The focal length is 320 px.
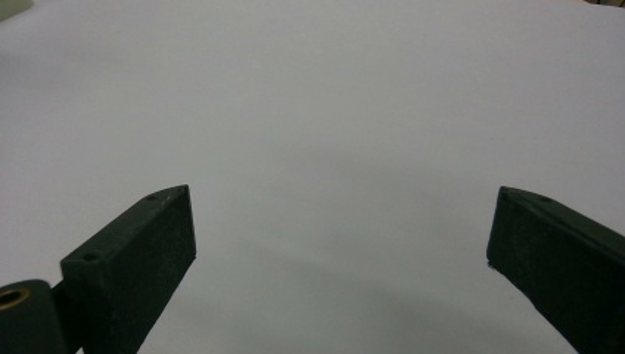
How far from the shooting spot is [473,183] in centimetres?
16.2

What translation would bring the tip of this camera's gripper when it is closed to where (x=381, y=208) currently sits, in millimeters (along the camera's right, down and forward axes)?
(24, 9, 40)

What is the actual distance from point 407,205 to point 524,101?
0.399 ft

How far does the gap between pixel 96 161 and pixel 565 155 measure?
0.256m

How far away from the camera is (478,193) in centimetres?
15.8

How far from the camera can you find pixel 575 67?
231mm

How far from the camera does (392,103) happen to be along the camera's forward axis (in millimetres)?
204

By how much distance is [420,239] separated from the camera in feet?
0.464

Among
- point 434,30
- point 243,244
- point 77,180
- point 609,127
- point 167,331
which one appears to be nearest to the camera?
point 167,331

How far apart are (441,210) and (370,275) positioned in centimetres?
4.9

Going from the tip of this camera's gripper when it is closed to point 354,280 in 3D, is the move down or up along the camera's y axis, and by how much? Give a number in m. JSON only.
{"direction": "down", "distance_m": 0.036}

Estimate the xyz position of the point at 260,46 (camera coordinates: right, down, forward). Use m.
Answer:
(-0.041, -0.104, 0.254)

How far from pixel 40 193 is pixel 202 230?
90 mm

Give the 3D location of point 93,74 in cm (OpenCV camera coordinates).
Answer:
(-15.8, -7.4, 23.1)

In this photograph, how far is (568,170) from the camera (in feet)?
0.547

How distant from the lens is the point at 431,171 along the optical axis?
16.7cm

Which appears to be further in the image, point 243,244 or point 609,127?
point 609,127

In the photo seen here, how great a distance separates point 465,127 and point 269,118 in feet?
0.384

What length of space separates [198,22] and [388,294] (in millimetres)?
274

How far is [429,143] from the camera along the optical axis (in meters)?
0.181

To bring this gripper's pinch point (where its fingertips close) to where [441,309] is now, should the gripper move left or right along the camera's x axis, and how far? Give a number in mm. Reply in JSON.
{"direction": "right", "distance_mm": 41}

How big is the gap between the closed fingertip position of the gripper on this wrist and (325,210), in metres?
0.041

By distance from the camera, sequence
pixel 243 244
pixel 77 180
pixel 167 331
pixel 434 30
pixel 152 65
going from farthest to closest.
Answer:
pixel 434 30 > pixel 152 65 > pixel 77 180 > pixel 243 244 > pixel 167 331

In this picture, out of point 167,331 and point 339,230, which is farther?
point 339,230

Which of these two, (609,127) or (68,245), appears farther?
(609,127)

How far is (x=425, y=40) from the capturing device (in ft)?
0.845

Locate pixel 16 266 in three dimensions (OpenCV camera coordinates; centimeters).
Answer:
(-12.5, 3.8, 13.5)
